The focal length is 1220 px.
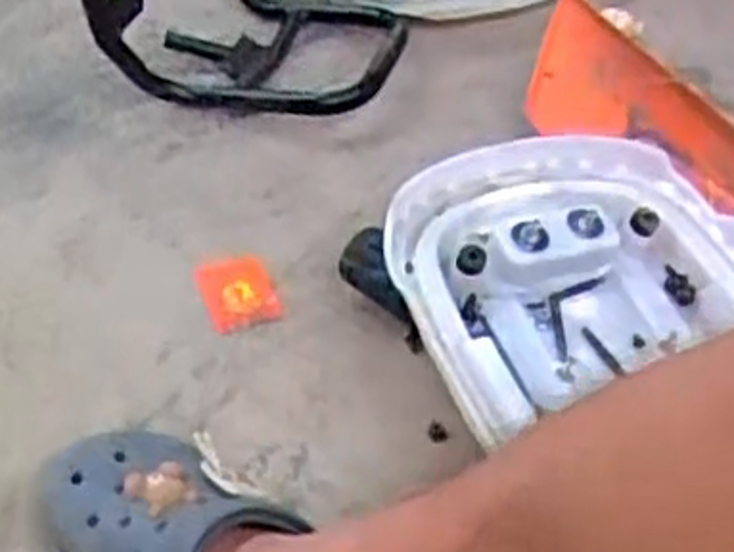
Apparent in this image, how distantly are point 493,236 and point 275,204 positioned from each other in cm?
21.4

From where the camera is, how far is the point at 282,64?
110.3 centimetres

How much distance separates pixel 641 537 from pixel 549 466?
0.05 metres

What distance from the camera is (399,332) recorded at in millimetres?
871

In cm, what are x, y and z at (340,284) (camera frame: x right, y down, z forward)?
(-1.9, 0.6, 87.4)

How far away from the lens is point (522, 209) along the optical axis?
2.819 ft

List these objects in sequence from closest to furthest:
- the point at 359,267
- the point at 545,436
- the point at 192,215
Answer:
the point at 545,436 → the point at 359,267 → the point at 192,215

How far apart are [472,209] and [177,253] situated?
225 mm

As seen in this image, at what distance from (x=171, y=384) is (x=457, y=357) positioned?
20.1cm

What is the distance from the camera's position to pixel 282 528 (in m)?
0.63

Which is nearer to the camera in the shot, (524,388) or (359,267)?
(524,388)

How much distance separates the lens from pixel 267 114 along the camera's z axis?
1.04 meters

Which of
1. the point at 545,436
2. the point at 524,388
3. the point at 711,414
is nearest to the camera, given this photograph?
the point at 711,414

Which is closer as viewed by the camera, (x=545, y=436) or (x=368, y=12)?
(x=545, y=436)

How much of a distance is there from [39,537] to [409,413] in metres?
0.26

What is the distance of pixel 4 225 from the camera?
0.94m

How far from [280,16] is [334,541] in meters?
0.67

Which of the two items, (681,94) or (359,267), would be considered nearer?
(359,267)

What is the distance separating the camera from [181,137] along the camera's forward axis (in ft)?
3.35

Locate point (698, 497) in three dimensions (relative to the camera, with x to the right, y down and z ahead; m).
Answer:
(0.118, 0.079, 0.427)

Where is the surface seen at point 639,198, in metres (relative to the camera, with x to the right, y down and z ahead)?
(0.198, -0.057, 0.881)

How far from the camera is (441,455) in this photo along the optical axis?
0.78 meters

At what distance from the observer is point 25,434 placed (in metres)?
0.77
